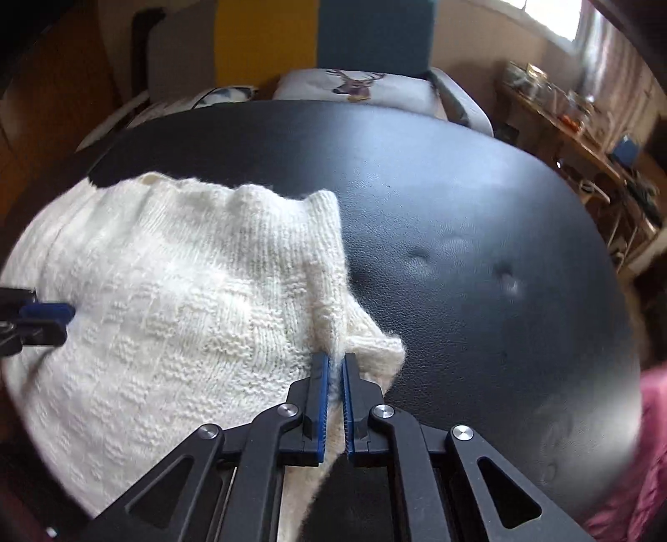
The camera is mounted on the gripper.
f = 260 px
**Nearer to camera: point (172, 240), or point (510, 176)?**
point (172, 240)

**Measure point (298, 457) to point (172, 240), straight line. No need to be exact.**
6 in

**how far away is point (418, 213) from the camera in this shot
No need to be exact.**
8 in

